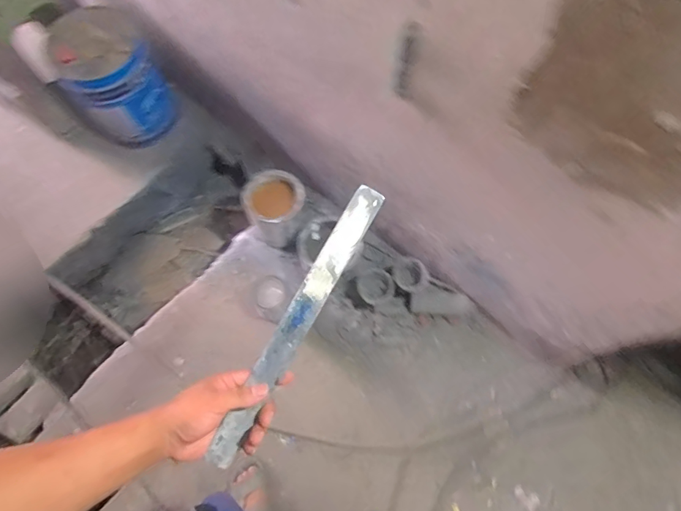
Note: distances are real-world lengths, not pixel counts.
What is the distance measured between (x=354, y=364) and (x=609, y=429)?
2.486 feet

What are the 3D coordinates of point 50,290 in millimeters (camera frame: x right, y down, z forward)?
(-1031, 123, 1586)

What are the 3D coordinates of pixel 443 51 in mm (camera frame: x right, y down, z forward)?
(157, -311, 681)

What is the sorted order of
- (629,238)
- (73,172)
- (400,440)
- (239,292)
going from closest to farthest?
(629,238) < (400,440) < (239,292) < (73,172)

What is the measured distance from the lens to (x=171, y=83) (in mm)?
1361

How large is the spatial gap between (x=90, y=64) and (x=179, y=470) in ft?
3.816

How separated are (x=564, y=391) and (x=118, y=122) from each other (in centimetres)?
159.9

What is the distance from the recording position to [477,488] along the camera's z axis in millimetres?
1229

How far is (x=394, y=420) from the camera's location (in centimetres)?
128.0

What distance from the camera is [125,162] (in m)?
1.531

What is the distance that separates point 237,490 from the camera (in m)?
1.180

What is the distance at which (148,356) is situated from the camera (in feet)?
4.338

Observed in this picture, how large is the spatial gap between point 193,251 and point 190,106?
1.691 feet

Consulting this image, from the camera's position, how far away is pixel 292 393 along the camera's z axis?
4.193 feet

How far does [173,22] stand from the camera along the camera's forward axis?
1.181 metres

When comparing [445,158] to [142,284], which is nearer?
[445,158]

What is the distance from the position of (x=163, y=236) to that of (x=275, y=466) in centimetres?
90.8

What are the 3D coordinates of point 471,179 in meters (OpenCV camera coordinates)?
(0.262, -0.152, 0.894)

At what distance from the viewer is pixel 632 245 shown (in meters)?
0.728

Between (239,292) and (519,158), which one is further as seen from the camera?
(239,292)

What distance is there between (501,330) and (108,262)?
1.355m

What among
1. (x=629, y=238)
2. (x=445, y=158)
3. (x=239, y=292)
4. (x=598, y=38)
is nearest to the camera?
(x=598, y=38)
